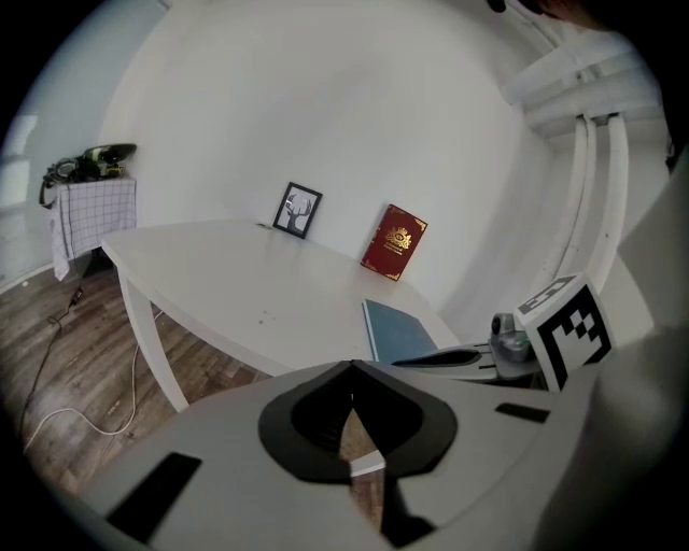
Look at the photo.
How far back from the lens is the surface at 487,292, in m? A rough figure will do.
In this image, the depth of the surface at 487,292 is roughly 0.72m.
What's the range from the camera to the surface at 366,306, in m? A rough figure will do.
In this image, the depth of the surface at 366,306 is roughly 0.34m.
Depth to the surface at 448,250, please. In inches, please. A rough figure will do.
The z-distance from the camera to the surface at 448,250 is 26in.
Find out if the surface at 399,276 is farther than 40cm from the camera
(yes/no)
Yes.
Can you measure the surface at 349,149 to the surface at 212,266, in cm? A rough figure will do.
Measured in 3D, the distance from the surface at 349,149 to the surface at 212,266 is 64cm.
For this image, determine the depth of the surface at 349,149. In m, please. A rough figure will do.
The camera is separated from the surface at 349,149 by 0.55m.
